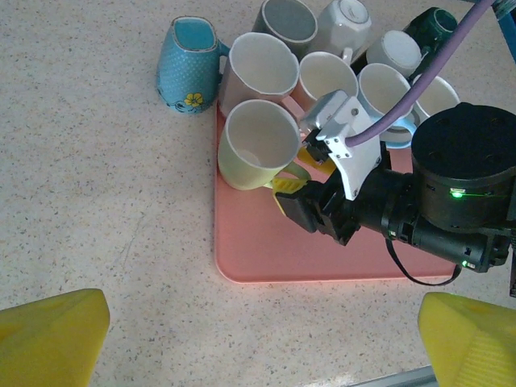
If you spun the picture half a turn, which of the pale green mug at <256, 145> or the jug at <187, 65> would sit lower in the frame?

the jug

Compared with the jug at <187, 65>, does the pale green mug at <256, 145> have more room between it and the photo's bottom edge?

no

